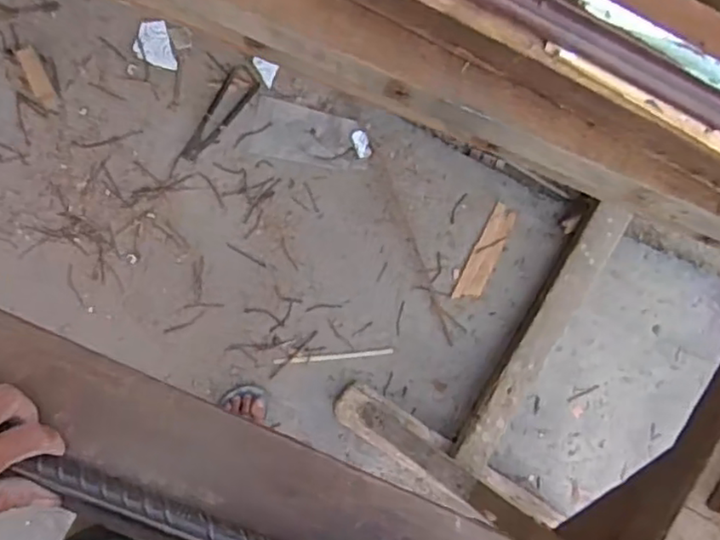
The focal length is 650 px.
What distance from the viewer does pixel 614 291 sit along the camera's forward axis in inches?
56.54

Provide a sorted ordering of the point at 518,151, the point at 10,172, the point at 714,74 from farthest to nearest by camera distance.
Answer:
1. the point at 10,172
2. the point at 518,151
3. the point at 714,74

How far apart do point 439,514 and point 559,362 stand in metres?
0.932

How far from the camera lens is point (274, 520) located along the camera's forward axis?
49.8 centimetres

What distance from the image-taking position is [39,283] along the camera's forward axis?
1.255 m

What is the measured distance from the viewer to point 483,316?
1.387 m

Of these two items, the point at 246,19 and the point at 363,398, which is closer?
the point at 246,19

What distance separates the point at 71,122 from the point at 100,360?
37.28 inches

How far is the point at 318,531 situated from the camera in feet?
1.637

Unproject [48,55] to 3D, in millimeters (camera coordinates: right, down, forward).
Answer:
(-640, -435, 1316)

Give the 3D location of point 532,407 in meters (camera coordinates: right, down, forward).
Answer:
(0.362, 0.296, 1.383)

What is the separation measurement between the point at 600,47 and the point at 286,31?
0.237 m

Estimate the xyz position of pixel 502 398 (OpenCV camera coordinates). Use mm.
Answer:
(287, 265, 1327)

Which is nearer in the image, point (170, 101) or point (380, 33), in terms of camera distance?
point (380, 33)

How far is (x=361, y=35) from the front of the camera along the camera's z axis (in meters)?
0.530

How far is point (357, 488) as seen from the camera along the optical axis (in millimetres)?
517

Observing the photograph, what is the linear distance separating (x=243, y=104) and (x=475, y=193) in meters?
0.524

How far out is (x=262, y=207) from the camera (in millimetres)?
1362

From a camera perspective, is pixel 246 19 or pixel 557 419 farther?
pixel 557 419

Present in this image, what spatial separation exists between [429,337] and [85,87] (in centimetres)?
87.8

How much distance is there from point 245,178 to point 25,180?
441 mm

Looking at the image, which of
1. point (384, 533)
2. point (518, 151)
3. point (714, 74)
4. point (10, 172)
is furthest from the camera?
point (10, 172)

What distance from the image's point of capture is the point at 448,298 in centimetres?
138.6
